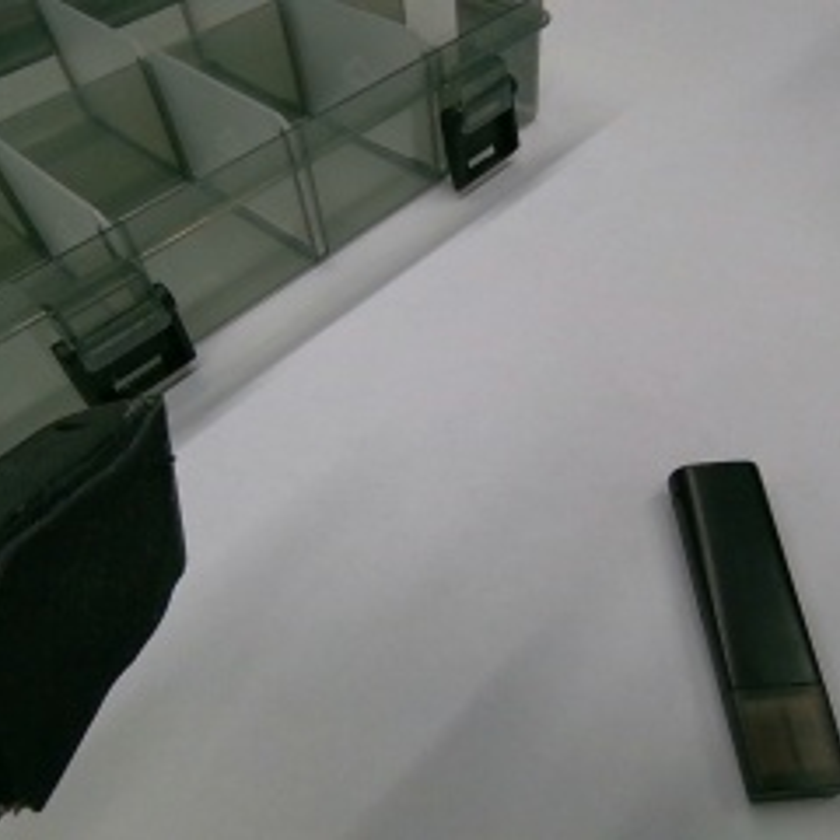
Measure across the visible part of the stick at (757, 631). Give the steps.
Actual span ~ 1.7 cm
Endpoints: (713, 644), (804, 618)
Apparent span = sqrt((804 - 713)**2 + (644 - 618)**2) = 95 px
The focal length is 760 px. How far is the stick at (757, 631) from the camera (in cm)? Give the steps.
Depth = focal length * actual span / apparent span = 760 * 1.7 / 95 = 13.6 cm
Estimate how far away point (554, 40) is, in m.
0.29
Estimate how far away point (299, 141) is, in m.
0.18
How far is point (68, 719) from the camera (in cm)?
6.9
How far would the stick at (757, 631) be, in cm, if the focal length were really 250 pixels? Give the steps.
Depth = focal length * actual span / apparent span = 250 * 1.7 / 95 = 4.5 cm
